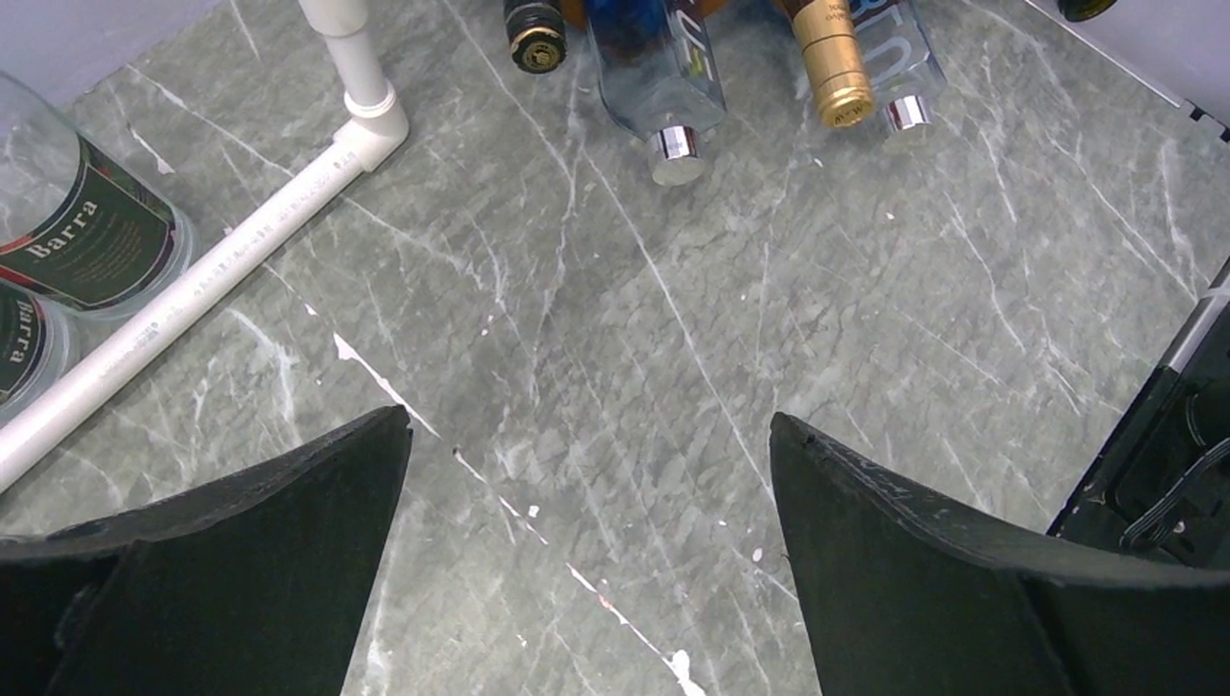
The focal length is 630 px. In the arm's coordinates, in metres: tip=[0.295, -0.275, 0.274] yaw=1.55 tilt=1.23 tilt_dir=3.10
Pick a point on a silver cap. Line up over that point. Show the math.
Silver cap: pixel (676, 163)
Going straight down, the gripper lands at: (577, 518)
Offset right in the picture: about 0.052 m
Offset up in the picture: about 0.203 m
Picture right, in the arm's axes = (cos(yaw), sin(yaw)) = (cos(1.55), sin(1.55)) = (0.021, 1.000)
Picture up, in the arm's axes = (-sin(yaw), cos(yaw)) = (-1.000, 0.021)
Move = offset right * picture right + offset up * picture up = 0.052 * (0.021, 1.000) + 0.203 * (-1.000, 0.021) = (-0.202, 0.056) m
New position = tip + move = (0.295, -0.275) + (-0.202, 0.056) = (0.093, -0.219) m
Distance to move = sqrt((-0.202)^2 + 0.056^2) = 0.210 m
Lined up before moving (within 0.02 m)? 0.210 >= 0.02, so no
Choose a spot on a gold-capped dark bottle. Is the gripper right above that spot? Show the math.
Gold-capped dark bottle: pixel (535, 36)
Going straight down, the gripper lands at: (577, 518)
Offset right in the picture: about -0.029 m
Offset up in the picture: about 0.212 m
Picture right, in the arm's axes = (cos(yaw), sin(yaw)) = (cos(1.55), sin(1.55)) = (0.021, 1.000)
Picture up, in the arm's axes = (-sin(yaw), cos(yaw)) = (-1.000, 0.021)
Move = offset right * picture right + offset up * picture up = -0.029 * (0.021, 1.000) + 0.212 * (-1.000, 0.021) = (-0.213, -0.025) m
New position = tip + move = (0.295, -0.275) + (-0.213, -0.025) = (0.082, -0.300) m
Distance to move = sqrt((-0.213)^2 + (-0.025)^2) = 0.214 m
Lined up (within 0.02 m)? 0.214 >= 0.02, so no
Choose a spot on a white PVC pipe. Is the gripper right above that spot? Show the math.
White PVC pipe: pixel (100, 376)
Going straight down, the gripper lands at: (577, 518)
Offset right in the picture: about -0.290 m
Offset up in the picture: about 0.074 m
Picture right, in the arm's axes = (cos(yaw), sin(yaw)) = (cos(1.55), sin(1.55)) = (0.021, 1.000)
Picture up, in the arm's axes = (-sin(yaw), cos(yaw)) = (-1.000, 0.021)
Move = offset right * picture right + offset up * picture up = -0.290 * (0.021, 1.000) + 0.074 * (-1.000, 0.021) = (-0.080, -0.288) m
New position = tip + move = (0.295, -0.275) + (-0.080, -0.288) = (0.215, -0.563) m
Distance to move = sqrt((-0.080)^2 + (-0.288)^2) = 0.299 m
Lined up (within 0.02 m)? 0.299 >= 0.02, so no
